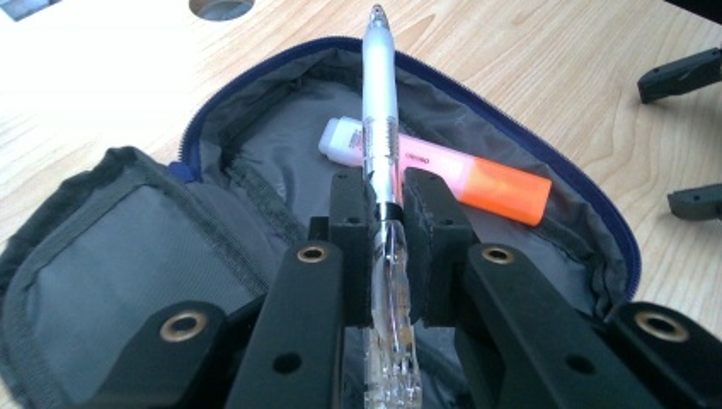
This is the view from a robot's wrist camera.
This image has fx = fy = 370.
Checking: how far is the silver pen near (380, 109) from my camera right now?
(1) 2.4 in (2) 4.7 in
(2) 4.7 in

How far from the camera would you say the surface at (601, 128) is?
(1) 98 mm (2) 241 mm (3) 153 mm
(2) 241 mm

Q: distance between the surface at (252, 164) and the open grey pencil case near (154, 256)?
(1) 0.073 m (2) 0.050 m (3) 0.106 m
(1) 0.073 m

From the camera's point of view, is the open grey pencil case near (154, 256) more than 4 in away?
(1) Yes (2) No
(1) Yes

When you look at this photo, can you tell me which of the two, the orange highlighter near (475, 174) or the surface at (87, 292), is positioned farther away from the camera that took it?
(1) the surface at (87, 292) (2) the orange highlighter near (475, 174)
(2) the orange highlighter near (475, 174)

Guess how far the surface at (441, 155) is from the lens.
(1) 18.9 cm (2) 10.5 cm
(1) 18.9 cm

